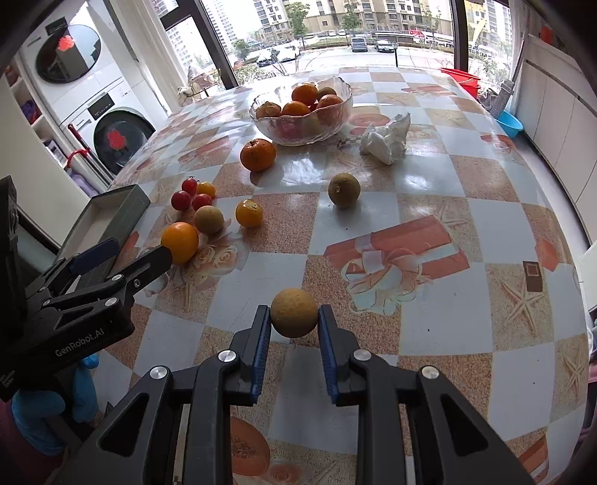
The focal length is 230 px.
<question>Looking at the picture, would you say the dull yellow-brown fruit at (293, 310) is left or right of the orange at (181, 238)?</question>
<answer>Right</answer>
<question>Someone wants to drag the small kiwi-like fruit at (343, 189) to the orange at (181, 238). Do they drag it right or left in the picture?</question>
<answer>Left</answer>
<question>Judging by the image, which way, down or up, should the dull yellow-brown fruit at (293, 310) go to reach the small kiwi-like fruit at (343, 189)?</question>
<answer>Up</answer>
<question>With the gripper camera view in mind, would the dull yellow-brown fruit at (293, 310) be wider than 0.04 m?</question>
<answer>No</answer>
